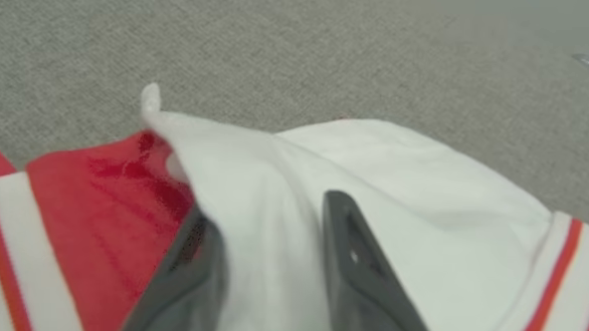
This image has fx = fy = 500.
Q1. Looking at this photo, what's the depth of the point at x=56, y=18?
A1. around 0.193 m

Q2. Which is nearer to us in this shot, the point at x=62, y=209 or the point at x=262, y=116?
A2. the point at x=62, y=209

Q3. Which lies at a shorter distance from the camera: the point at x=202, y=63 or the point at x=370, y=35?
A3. the point at x=202, y=63

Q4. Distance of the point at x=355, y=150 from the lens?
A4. around 0.170 m

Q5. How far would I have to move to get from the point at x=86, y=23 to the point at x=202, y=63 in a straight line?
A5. around 0.049 m

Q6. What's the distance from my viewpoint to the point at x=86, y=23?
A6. around 0.195 m

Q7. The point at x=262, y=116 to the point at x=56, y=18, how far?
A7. around 0.092 m

